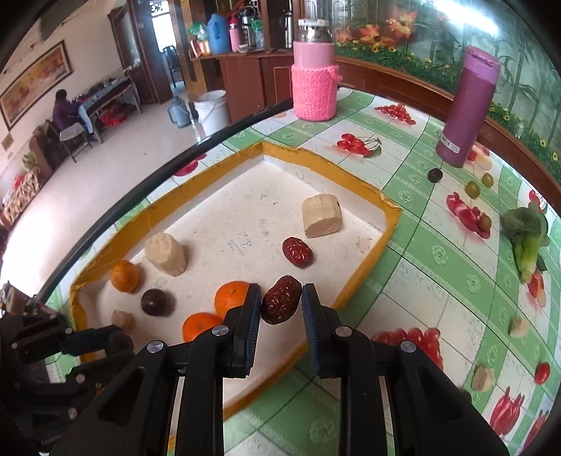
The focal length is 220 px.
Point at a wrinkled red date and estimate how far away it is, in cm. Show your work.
Pixel: (279, 304)
Endpoints: (263, 320), (299, 282)
Apparent size = √((299 - 263)² + (320 - 282)²) = 52 px
Real size ≈ 3.0 cm
Distance from the camera = focal length × real size / apparent size = 220 × 3.0 / 52 = 12.7 cm
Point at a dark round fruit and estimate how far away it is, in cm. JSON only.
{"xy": [153, 303], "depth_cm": 15.5}
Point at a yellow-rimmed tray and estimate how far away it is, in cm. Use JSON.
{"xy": [232, 216], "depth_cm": 22.4}
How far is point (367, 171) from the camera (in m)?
0.26
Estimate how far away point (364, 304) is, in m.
0.17
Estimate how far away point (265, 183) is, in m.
0.25
